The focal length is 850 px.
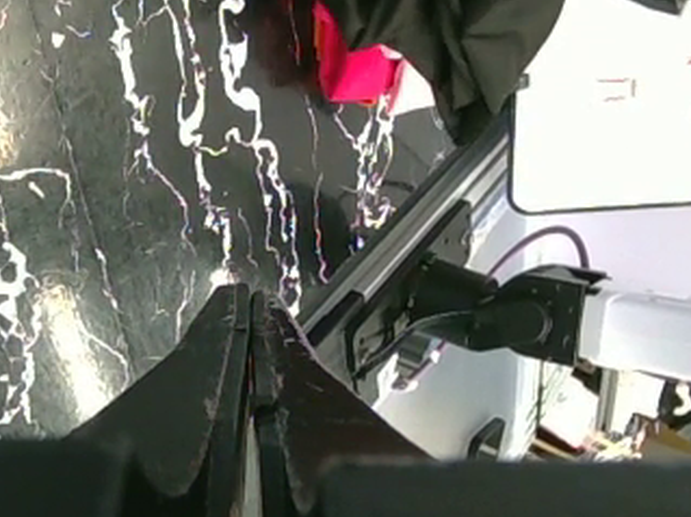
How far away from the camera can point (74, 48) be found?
1.140 feet

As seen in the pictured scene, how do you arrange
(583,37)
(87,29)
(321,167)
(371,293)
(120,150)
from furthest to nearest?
(583,37), (371,293), (321,167), (120,150), (87,29)

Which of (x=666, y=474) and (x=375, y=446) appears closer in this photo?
(x=666, y=474)

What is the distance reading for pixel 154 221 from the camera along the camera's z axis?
426 mm

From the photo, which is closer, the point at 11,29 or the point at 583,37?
the point at 11,29

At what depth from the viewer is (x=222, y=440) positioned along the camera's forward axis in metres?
0.086

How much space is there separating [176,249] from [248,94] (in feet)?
0.310

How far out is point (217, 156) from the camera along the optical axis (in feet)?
1.486

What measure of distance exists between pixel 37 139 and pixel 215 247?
151 mm

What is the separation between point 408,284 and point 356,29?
295 mm

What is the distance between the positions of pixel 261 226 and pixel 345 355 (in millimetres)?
407

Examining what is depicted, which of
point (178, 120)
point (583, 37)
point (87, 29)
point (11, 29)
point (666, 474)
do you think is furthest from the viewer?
point (583, 37)

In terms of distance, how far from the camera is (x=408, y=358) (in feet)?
2.416

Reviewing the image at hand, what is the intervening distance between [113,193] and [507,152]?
1.601 ft

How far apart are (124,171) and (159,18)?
0.245 feet

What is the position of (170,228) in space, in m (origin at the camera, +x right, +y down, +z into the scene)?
(-0.093, -0.016, 0.439)

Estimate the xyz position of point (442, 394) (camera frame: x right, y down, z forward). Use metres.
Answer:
(0.094, 0.133, 0.857)

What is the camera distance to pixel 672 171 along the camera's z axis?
31.34 inches

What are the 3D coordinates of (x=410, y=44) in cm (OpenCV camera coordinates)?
(3.5, -11.9, 46.4)

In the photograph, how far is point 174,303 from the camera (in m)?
0.460

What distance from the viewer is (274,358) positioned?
0.109m

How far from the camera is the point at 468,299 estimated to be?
0.680m

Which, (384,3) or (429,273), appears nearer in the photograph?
(384,3)
